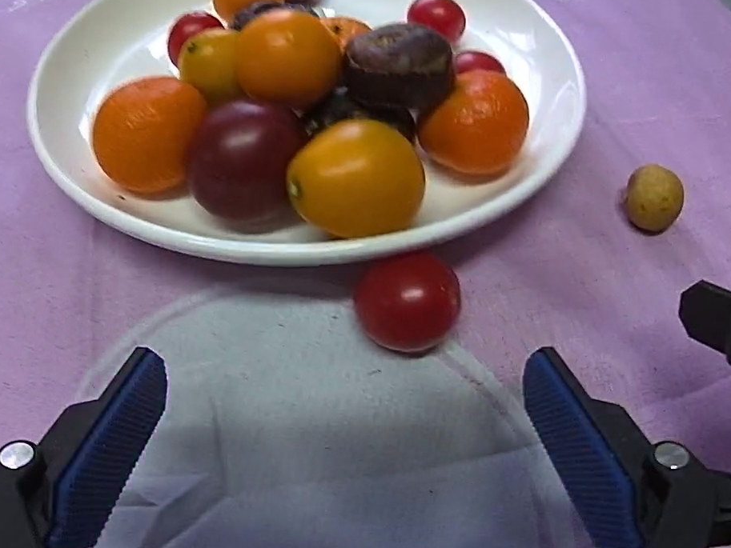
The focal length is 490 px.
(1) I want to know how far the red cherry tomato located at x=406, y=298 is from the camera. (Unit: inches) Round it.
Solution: 5 inches.
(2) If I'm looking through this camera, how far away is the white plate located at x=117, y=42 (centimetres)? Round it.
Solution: 23 centimetres.
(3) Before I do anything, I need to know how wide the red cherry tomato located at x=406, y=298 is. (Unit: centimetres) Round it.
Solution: 3 centimetres.
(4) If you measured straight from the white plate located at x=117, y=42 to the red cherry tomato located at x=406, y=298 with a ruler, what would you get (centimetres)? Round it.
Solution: 21 centimetres.
